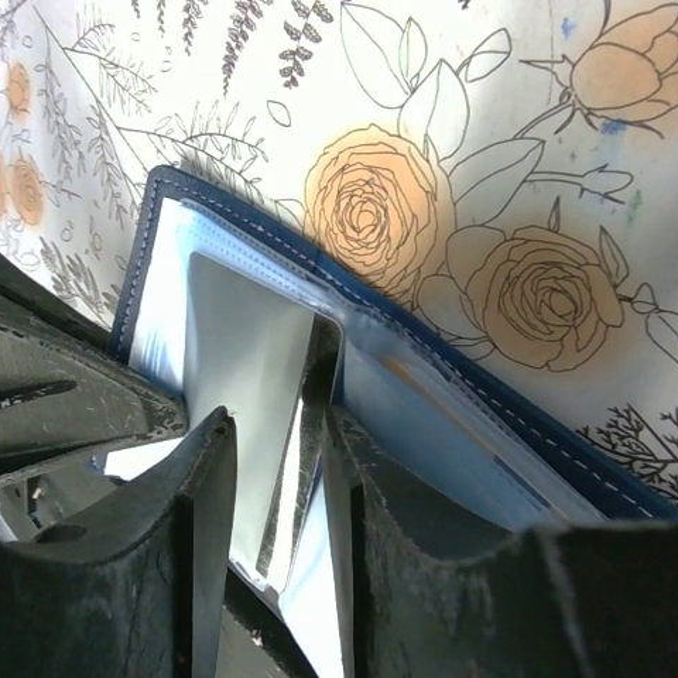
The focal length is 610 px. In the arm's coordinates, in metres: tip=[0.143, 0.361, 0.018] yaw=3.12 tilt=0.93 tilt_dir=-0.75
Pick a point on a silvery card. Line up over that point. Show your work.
Silvery card: at (264, 367)
Spot straight below the gripper: (293, 415)
Error right in the picture ≈ -0.010 m
Error up in the picture ≈ 0.010 m
Picture right, in the arm's axes = (cos(yaw), sin(yaw)) = (cos(3.12), sin(3.12)) = (-1.000, 0.022)
Picture up, in the arm's axes = (-sin(yaw), cos(yaw)) = (-0.022, -1.000)
Move = error right × picture right + error up × picture up = -0.010 × (-1.000, 0.022) + 0.010 × (-0.022, -1.000) = (0.010, -0.010) m
Target = tip + move = (0.143, 0.361) + (0.010, -0.010) = (0.153, 0.351) m
Length of the move = √(0.010² + (-0.010)²) = 0.014 m
Lined up before the move (within 0.02 m)? 0.014 < 0.02, so yes
